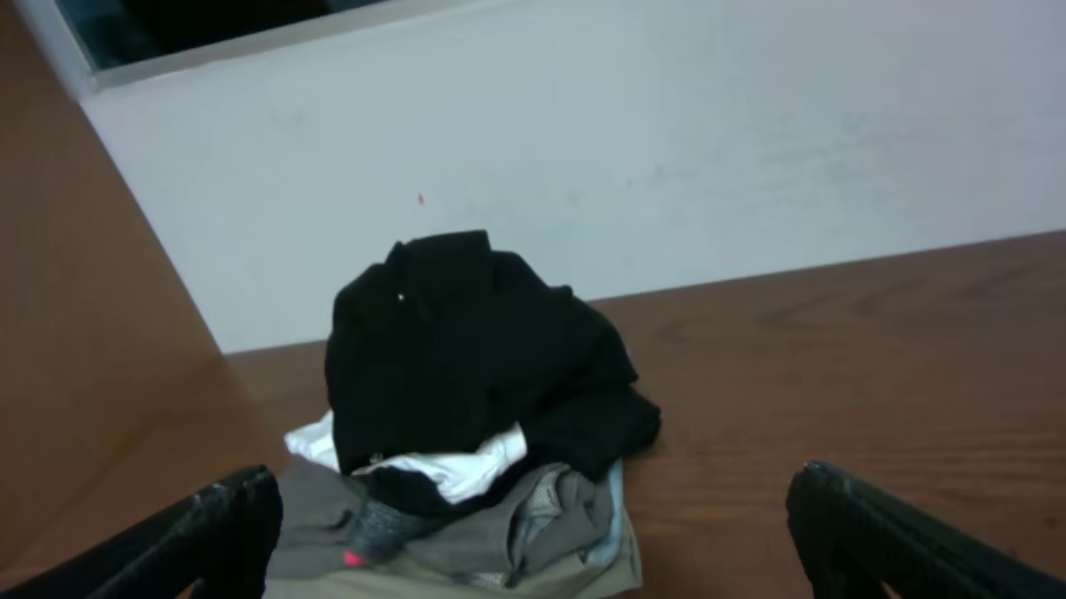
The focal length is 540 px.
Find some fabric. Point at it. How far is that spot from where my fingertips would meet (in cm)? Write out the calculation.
Where the fingertips would meet: at (531, 491), depth ~ 9.5 cm
Fabric: at (472, 350), depth ~ 35.4 cm
Ahead = object depth - fingertip depth = 35.4 - 9.5 = 25.9 cm
Right of the fingertips ~ -4.1 cm
Down from the fingertips ~ -0.1 cm
Distance = sqrt(ahead**2 + right**2 + down**2) = sqrt(25.9**2 + (-4.1)**2 + (-0.1)**2) = 26.2 cm
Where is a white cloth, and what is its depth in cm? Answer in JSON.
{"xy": [463, 473], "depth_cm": 32.0}
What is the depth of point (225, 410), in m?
0.632
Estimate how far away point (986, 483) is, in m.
0.357
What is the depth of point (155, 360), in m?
0.660
